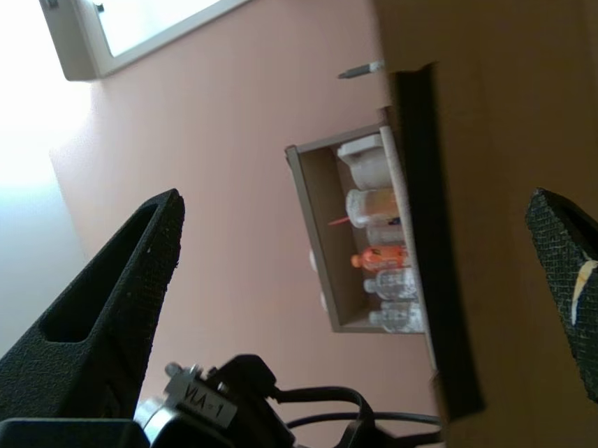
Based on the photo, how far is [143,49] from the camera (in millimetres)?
1282

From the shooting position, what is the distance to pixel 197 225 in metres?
1.31

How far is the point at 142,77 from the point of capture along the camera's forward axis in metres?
1.32

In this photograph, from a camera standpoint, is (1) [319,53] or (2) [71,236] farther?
(2) [71,236]

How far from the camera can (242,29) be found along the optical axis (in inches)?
43.97

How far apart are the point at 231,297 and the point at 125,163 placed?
0.55m

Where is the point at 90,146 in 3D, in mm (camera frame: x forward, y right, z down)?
(1500, -684, -253)

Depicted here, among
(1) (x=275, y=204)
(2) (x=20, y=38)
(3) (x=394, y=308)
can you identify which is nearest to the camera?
(3) (x=394, y=308)

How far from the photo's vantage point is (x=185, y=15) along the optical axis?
1.18 m

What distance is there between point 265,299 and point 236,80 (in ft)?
1.91

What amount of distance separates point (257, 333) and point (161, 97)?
0.72 m

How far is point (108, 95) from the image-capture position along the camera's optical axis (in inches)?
55.47

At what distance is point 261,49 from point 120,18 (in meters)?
0.49

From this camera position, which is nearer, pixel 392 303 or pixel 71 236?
pixel 392 303

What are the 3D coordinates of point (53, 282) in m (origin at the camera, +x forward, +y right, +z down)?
(1.609, -0.861, 0.205)

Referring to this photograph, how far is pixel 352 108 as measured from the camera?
3.324ft

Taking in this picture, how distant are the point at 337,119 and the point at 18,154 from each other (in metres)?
1.17

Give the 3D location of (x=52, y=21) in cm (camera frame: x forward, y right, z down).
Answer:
(132.0, -71.2, -58.8)

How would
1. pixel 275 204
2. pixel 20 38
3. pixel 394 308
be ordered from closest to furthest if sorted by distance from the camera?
pixel 394 308 < pixel 275 204 < pixel 20 38

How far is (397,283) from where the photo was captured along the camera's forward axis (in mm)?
826

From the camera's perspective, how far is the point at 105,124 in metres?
1.44

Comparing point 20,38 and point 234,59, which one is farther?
point 20,38

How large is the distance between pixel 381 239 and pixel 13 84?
1.43 metres
